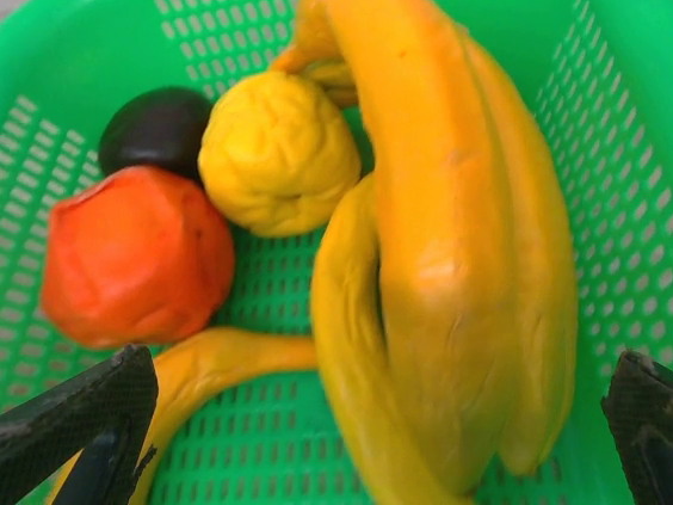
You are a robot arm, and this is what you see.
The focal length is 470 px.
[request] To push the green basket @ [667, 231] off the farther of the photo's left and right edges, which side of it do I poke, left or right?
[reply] right
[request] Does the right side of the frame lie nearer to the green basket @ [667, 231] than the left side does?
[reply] yes
